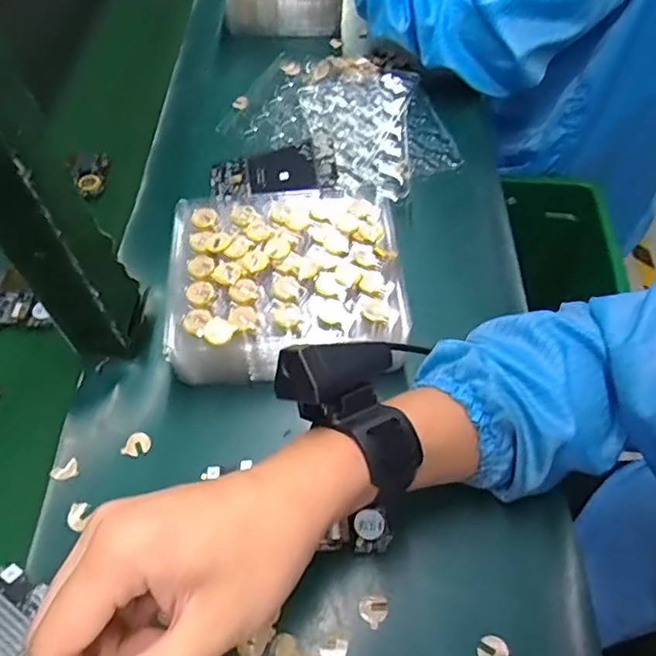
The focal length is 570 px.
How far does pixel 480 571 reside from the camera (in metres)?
0.360

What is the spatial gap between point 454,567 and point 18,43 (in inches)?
64.37

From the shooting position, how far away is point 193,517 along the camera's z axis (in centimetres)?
24.1

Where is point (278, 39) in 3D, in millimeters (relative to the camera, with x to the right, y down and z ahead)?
(-63, -365, 722)

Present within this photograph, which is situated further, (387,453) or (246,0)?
(246,0)

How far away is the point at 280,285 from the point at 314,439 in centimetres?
15.0

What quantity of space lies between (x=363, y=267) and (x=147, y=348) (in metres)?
0.182

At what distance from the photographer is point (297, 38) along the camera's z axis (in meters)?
0.726

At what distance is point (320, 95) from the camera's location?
0.625m

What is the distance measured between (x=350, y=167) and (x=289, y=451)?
351 millimetres

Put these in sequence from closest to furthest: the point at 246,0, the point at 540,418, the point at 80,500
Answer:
the point at 540,418 < the point at 80,500 < the point at 246,0

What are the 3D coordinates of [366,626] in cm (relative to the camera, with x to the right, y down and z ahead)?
(2.3, 18.2, 34.6)

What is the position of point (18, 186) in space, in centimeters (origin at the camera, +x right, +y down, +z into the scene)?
(-16.3, -7.4, 30.0)

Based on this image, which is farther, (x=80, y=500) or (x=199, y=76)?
(x=199, y=76)

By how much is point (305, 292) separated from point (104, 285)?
0.139 meters

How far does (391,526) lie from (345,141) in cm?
38.8

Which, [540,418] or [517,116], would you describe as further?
[517,116]

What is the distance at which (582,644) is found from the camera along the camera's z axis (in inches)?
13.26

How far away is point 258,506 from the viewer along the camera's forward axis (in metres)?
0.259

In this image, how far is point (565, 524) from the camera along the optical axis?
37.3 cm

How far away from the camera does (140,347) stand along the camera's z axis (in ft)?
1.464

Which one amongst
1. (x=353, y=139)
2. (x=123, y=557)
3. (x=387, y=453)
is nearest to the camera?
(x=123, y=557)

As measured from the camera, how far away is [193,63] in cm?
71.1
